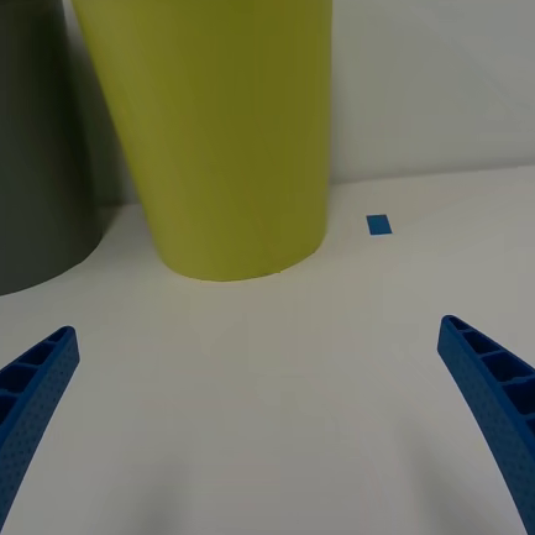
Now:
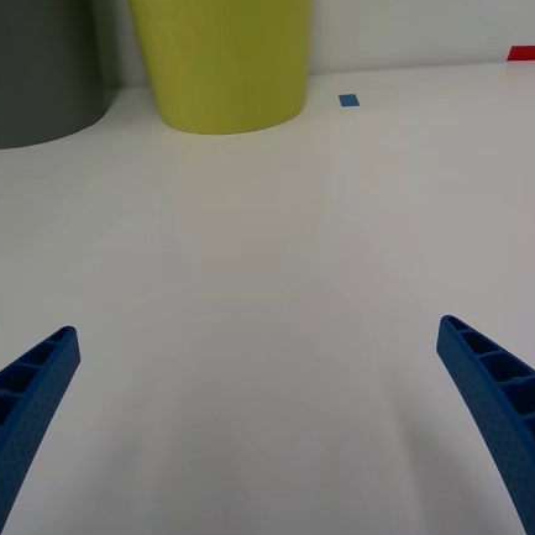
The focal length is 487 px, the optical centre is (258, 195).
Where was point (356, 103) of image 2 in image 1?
[387, 228]
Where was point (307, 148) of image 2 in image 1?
[328, 304]
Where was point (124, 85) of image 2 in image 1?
[124, 201]
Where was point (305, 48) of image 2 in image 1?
[324, 172]
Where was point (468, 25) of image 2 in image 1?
[513, 123]
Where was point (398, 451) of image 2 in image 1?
out of view
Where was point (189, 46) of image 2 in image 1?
[185, 183]
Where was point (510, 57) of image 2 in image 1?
out of view
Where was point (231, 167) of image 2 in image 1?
[235, 335]
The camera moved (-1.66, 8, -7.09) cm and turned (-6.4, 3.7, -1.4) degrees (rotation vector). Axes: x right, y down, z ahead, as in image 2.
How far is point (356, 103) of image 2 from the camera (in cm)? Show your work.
In image 1: (387, 228)
Lens distortion: small
With the camera's turn undone = (387, 228) rotated by (6.4, -3.7, 1.4) degrees = (353, 176)
Parallax in y = 176 − 103 = 73 px
Pixels from centre = 176 − 195 = -19 px
Depth = (focal length × move down − pixels from centre × move ahead) ÷ parallax = (487 × 8 − (-19) × (-7.09)) ÷ 73 = (3896 − 134.71) ÷ 73 = 3761.29 ÷ 73 = 51.5 cm
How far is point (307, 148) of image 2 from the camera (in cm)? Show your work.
In image 1: (328, 304)
Lens distortion: small
With the camera's turn undone = (328, 304) rotated by (6.4, -3.7, 1.4) degrees = (293, 249)
Parallax in y = 249 − 148 = 101 px
Pixels from centre = 249 − 195 = 54 px
Depth = (focal length × move down − pixels from centre × move ahead) ÷ parallax = (487 × 8 − 54 × (-7.09)) ÷ 101 = (3896 − (-382.86)) ÷ 101 = 4278.86 ÷ 101 = 42.4 cm
